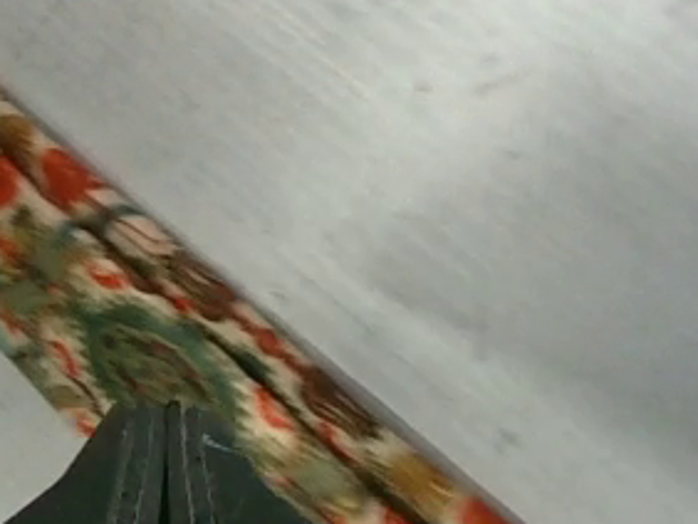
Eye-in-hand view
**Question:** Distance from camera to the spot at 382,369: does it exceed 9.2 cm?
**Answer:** Yes

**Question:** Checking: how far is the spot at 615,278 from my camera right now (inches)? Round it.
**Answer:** 6 in

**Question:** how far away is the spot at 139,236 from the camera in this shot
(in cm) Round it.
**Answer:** 20 cm

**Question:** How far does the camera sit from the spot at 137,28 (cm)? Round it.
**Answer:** 19 cm

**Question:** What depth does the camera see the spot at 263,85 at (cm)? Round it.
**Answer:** 18 cm

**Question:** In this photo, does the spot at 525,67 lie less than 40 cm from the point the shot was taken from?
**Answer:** Yes

